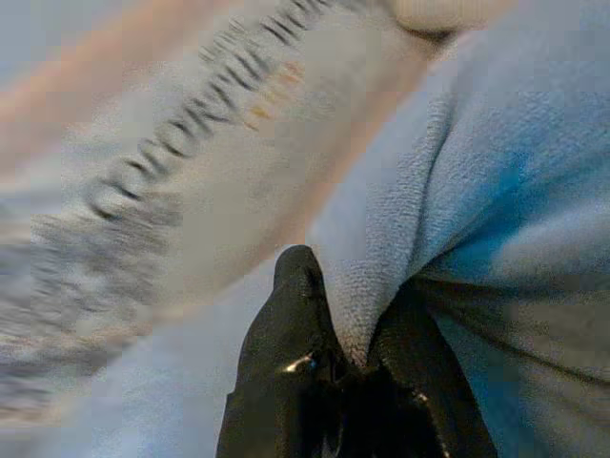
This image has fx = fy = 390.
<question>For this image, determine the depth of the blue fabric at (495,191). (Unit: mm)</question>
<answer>68 mm</answer>
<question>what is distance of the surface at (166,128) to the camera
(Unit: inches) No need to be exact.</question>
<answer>22 in</answer>
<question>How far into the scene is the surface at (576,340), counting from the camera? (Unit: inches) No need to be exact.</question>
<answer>3 in</answer>
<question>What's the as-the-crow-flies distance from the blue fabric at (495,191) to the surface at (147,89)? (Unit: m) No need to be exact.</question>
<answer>0.59 m</answer>
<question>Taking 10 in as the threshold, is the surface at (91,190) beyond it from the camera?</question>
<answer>yes</answer>
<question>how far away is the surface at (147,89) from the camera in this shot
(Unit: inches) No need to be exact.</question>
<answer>22 in</answer>
